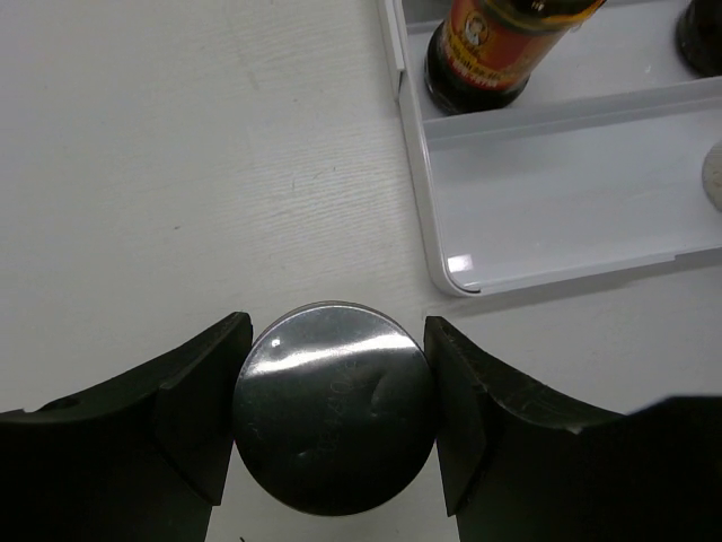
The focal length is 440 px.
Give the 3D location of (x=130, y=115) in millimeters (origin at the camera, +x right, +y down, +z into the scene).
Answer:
(-151, -108, 297)

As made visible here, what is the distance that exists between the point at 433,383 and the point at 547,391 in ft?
0.13

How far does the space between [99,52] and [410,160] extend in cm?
22.5

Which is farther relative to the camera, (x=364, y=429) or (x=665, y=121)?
(x=665, y=121)

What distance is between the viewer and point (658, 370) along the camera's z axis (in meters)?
0.29

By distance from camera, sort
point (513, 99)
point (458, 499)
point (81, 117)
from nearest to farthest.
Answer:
point (458, 499)
point (513, 99)
point (81, 117)

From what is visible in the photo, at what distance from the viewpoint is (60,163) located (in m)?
0.29

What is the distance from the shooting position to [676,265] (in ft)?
0.97

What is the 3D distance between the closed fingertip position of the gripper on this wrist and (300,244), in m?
0.15

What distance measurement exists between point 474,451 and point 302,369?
0.160ft

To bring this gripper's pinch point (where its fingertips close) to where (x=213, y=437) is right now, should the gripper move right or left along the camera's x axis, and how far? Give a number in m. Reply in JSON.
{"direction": "left", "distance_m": 0.030}

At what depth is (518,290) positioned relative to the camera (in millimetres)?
293

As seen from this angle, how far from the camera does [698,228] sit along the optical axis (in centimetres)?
29.4

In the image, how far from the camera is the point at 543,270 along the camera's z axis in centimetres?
29.0

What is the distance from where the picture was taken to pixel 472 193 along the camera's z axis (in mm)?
291

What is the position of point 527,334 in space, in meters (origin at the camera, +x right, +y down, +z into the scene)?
(0.115, 0.039, 0.290)

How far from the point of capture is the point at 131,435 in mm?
73

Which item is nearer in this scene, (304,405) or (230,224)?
(304,405)

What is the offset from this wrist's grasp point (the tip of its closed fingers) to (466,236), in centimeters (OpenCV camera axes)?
(8.0, -4.2, 14.0)

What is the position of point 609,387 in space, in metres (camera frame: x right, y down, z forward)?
(0.169, 0.074, 0.288)

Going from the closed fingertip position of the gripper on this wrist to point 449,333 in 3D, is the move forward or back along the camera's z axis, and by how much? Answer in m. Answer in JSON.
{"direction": "back", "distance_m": 0.027}

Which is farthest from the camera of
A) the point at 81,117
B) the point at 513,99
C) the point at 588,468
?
the point at 81,117

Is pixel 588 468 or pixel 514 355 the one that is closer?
pixel 588 468

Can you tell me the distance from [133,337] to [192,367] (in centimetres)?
21.7

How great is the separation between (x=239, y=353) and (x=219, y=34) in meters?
0.26

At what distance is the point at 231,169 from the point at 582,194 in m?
0.23

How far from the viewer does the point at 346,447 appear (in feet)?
0.37
